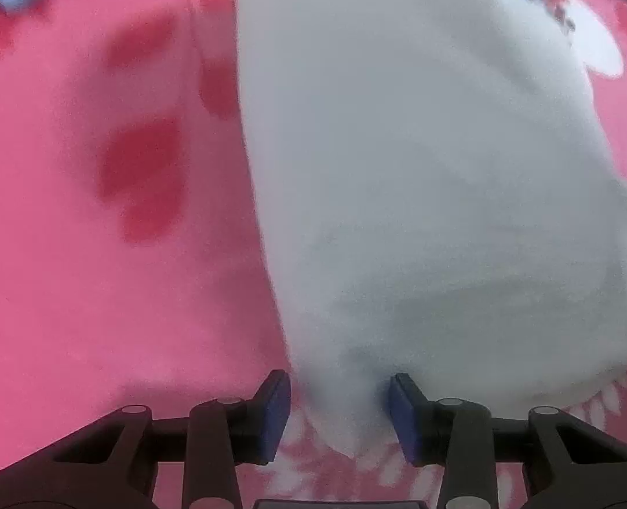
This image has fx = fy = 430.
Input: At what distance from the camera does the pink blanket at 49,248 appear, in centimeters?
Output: Roughly 19.0 centimeters from the viewpoint.
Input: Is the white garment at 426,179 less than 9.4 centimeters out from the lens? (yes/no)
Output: no
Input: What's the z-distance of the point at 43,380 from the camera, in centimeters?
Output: The camera is 17.4 centimeters from the point at 43,380.
